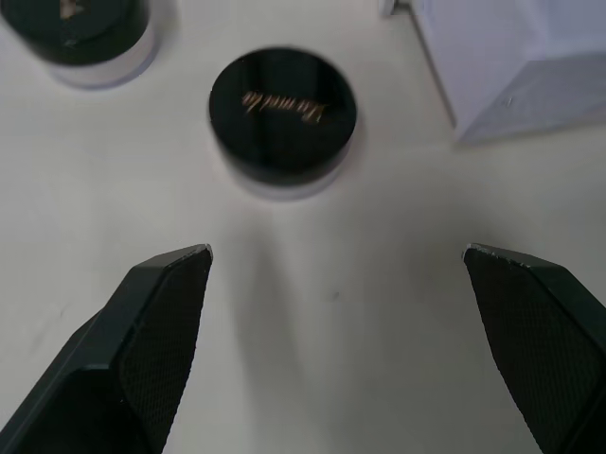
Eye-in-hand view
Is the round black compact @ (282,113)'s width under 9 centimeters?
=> Yes
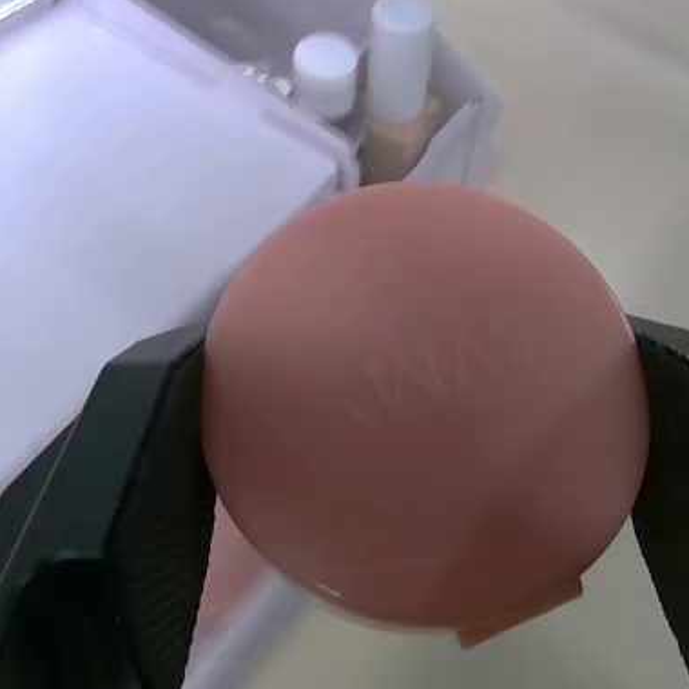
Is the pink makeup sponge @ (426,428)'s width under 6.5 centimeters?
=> Yes
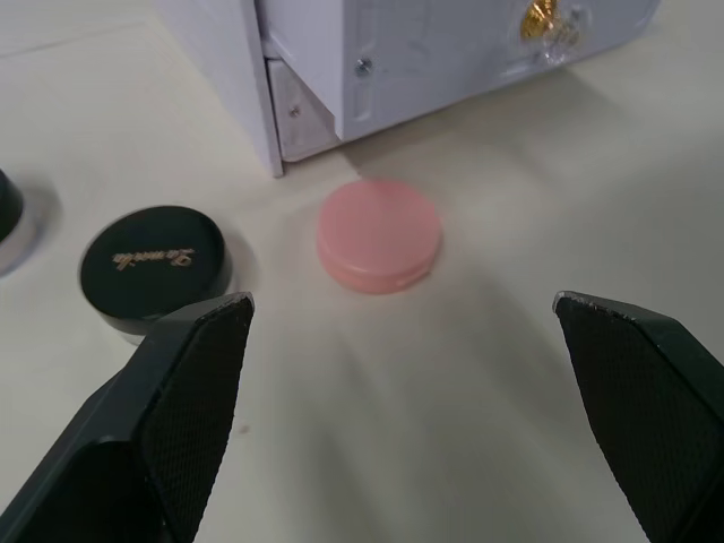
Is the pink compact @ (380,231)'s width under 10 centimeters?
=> Yes
